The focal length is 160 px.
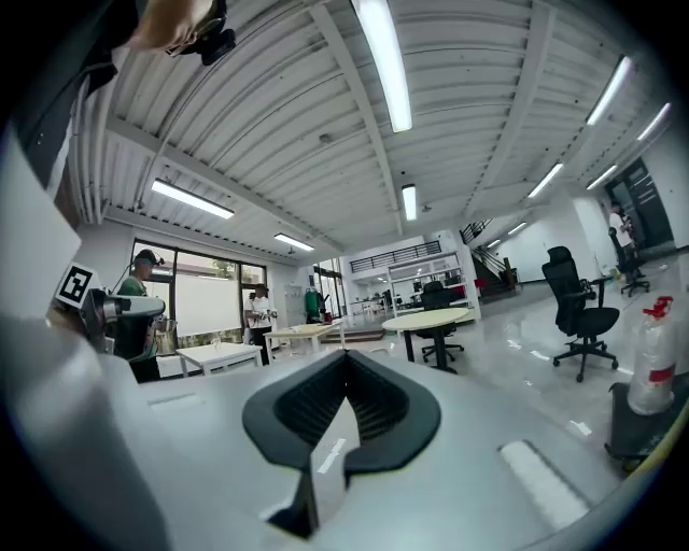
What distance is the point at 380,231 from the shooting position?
4580mm

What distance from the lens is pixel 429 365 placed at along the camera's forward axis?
1.924 meters

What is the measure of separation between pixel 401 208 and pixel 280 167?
2635 mm

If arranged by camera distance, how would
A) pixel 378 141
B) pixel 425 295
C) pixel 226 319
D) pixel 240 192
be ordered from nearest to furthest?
pixel 378 141
pixel 240 192
pixel 425 295
pixel 226 319

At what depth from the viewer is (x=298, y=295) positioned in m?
5.051

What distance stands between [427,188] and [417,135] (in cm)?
136.7

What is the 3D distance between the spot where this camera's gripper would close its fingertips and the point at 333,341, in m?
4.831

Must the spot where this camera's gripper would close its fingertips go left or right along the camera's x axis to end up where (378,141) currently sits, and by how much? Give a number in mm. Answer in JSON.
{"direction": "right", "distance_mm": 337}

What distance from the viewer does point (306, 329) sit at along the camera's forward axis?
2.358m

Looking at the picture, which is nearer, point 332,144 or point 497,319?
point 332,144

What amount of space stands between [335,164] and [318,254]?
369.8cm

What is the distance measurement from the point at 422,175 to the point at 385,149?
96.8cm

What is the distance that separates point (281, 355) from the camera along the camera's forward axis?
3670mm

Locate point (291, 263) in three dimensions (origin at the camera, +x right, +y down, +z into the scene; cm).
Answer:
(-202.9, -30.6, 549.7)

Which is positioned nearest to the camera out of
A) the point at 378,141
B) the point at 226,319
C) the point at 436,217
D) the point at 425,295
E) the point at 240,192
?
the point at 378,141

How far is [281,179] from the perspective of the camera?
207.0cm

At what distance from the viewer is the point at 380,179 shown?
2.447 meters

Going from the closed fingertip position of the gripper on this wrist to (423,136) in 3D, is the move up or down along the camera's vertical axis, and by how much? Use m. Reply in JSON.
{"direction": "up", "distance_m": 1.807}

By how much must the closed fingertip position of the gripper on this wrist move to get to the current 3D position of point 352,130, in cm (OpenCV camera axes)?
(4.6, -167.7, 141.7)

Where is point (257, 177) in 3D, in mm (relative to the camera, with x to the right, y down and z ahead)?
(-1275, -1326, 1908)

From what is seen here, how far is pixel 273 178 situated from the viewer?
6.592 feet

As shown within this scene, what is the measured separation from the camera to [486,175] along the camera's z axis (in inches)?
89.50

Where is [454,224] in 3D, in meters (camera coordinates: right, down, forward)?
(2.996, -1.348, 4.049)

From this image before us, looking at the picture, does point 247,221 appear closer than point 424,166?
No

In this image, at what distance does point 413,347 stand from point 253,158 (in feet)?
13.100

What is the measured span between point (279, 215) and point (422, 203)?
2989 millimetres
